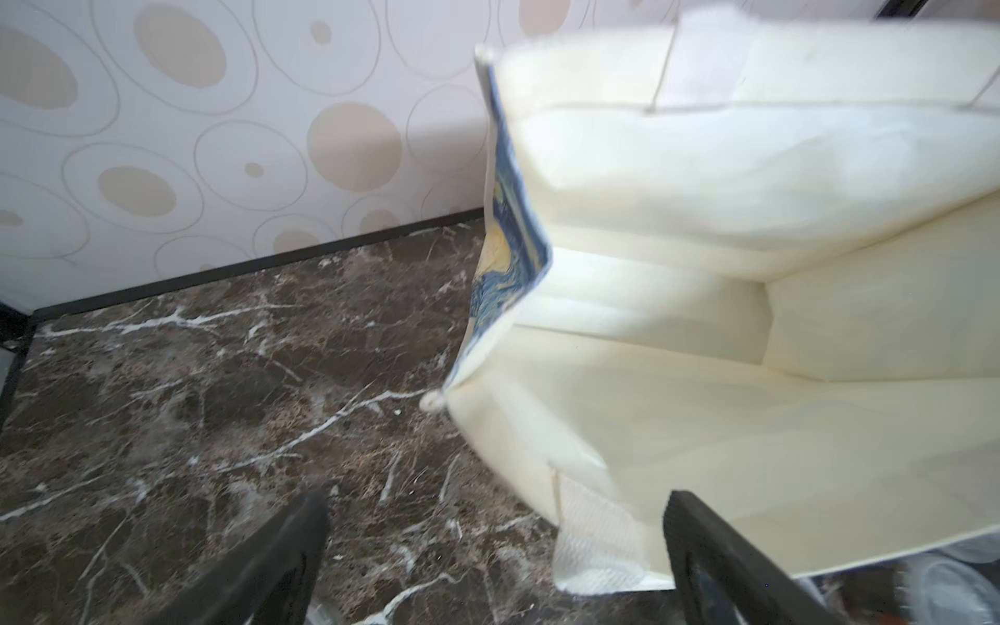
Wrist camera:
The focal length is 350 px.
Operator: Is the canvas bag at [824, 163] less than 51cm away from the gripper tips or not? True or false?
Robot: true
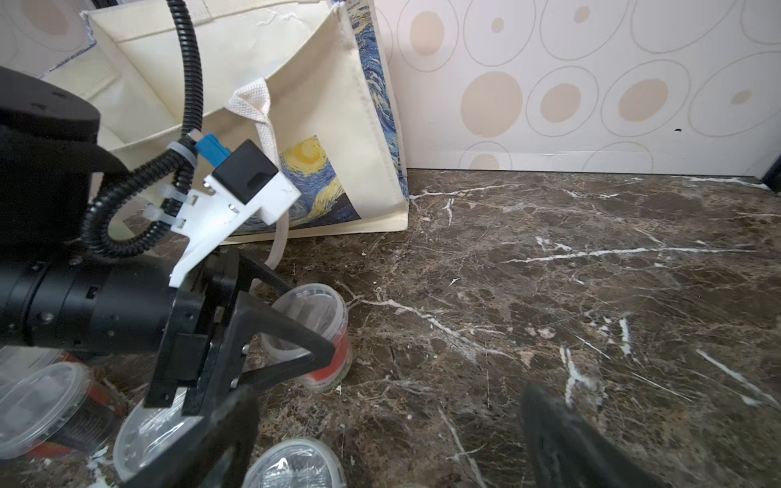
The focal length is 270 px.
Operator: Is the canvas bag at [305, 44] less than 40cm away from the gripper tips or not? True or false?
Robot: true
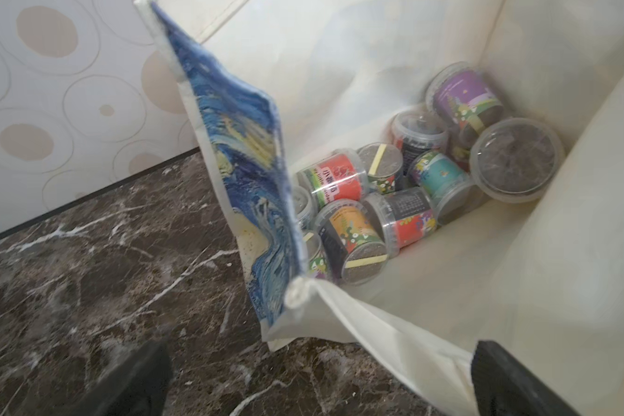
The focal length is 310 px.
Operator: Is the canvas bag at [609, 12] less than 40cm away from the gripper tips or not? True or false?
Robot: true
